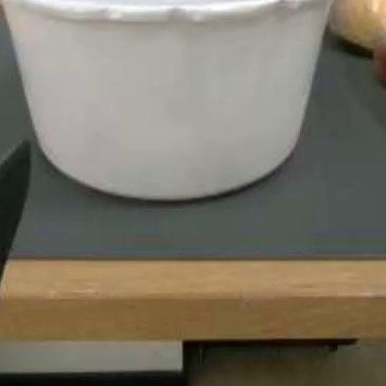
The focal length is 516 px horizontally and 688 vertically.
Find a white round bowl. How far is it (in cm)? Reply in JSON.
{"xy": [166, 57], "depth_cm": 26.3}
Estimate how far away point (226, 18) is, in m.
0.253
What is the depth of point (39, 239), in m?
0.293
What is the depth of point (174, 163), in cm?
29.8
